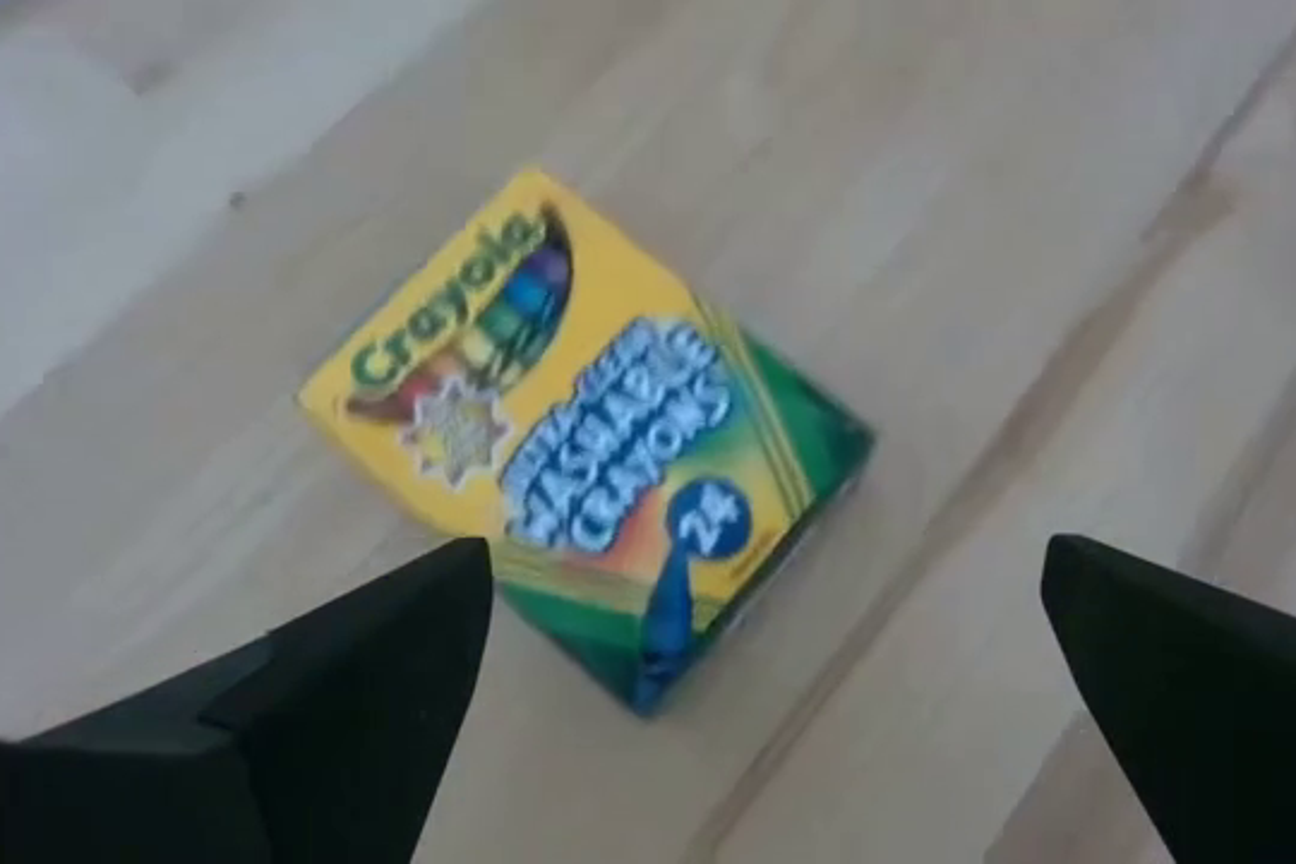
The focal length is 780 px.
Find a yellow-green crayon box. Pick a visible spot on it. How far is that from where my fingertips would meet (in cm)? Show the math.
Where the fingertips would meet: at (774, 574), depth ≈ 11.0 cm
Yellow-green crayon box: at (548, 397), depth ≈ 15.6 cm
Ahead = object depth - fingertip depth = 15.6 - 11.0 = 4.6 cm
Right of the fingertips ≈ -4.1 cm
Down from the fingertips ≈ -2.7 cm
Distance = sqrt(ahead^2 + right^2 + down^2) = sqrt(4.6^2 + (-4.1)^2 + (-2.7)^2) = 6.7 cm
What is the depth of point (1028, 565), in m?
0.17
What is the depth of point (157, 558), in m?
0.17
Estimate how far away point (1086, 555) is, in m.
0.10
